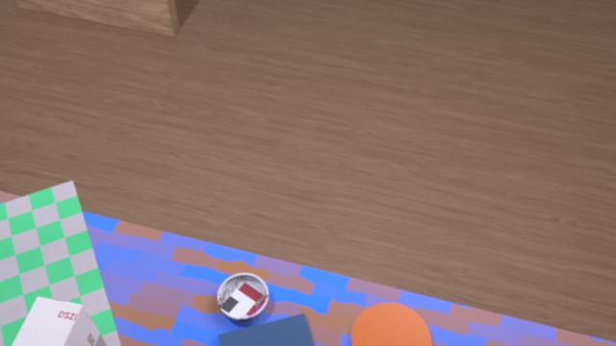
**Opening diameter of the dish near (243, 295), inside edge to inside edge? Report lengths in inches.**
2.1

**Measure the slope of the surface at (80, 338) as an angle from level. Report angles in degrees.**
90

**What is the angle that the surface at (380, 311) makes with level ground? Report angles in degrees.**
0

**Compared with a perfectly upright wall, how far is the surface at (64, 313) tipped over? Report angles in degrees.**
90

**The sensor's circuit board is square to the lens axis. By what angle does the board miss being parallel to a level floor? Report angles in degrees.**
39

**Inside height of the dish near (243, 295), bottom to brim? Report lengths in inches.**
0.3

